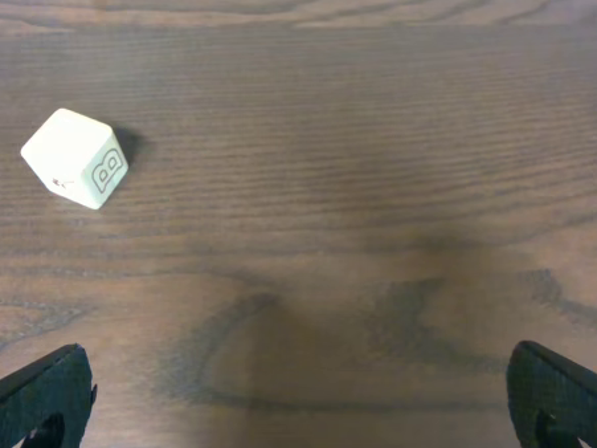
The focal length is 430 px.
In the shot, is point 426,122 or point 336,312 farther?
point 426,122

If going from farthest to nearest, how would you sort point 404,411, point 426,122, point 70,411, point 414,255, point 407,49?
1. point 407,49
2. point 426,122
3. point 414,255
4. point 404,411
5. point 70,411

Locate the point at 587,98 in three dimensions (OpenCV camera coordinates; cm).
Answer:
(18.2, -7.9, 27.1)

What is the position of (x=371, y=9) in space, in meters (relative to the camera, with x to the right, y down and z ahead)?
(0.051, -0.148, 0.296)

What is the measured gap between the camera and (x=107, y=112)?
0.236 m

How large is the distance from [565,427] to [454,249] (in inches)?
5.64

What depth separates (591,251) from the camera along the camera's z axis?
0.718 feet

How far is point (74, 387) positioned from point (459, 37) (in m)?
0.300

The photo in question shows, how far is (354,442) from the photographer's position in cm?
17.0

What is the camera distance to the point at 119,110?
0.237m

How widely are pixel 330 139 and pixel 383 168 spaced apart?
34mm

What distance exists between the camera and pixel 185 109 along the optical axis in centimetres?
24.2

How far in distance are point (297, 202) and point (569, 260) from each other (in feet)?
0.458

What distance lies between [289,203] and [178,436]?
0.115 metres

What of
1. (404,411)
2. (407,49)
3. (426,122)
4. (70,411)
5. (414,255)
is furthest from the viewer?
(407,49)

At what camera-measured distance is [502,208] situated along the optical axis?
22.7 centimetres

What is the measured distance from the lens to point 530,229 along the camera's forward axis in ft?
0.728

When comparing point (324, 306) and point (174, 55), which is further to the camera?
point (174, 55)

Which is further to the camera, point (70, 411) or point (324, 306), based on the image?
point (324, 306)

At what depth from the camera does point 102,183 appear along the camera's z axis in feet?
0.663

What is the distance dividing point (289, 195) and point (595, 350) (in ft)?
0.520

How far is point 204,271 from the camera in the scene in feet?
0.649

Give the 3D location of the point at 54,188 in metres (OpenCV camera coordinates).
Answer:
(-0.117, -0.017, 0.204)
